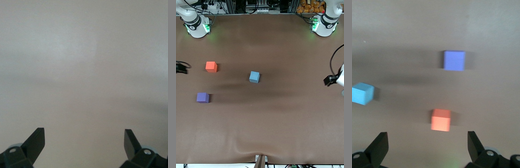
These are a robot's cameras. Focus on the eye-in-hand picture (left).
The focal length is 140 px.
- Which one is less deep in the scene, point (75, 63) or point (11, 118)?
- Point (75, 63)
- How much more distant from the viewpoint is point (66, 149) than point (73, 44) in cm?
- 8.1 centimetres
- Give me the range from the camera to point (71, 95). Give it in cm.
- 54.6 centimetres
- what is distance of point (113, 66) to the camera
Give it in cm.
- 49.4 centimetres
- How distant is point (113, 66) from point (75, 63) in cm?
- 14.6 centimetres
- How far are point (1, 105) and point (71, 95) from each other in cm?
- 32.5 centimetres
